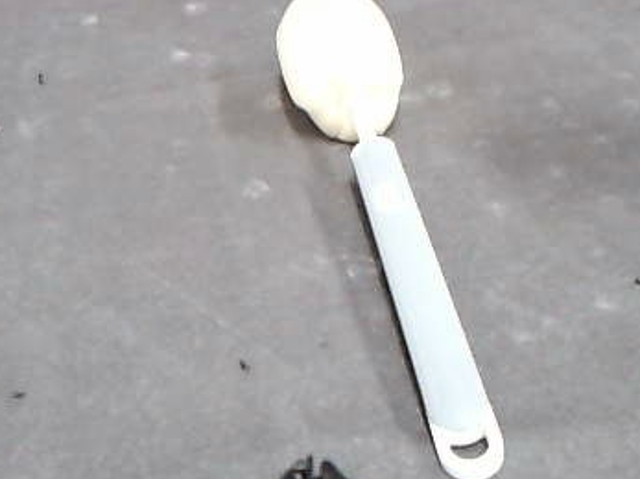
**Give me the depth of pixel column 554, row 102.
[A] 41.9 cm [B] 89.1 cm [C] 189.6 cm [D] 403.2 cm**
[A] 41.9 cm

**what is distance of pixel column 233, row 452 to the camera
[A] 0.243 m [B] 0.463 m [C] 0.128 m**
[A] 0.243 m

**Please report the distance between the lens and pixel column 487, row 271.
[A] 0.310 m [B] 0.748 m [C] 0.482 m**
[A] 0.310 m

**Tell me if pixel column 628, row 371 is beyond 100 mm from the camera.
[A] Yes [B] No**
[A] Yes

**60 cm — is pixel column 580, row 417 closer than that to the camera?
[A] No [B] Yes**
[B] Yes

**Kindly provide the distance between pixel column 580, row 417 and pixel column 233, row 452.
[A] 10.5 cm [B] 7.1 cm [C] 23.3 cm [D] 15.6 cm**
[A] 10.5 cm

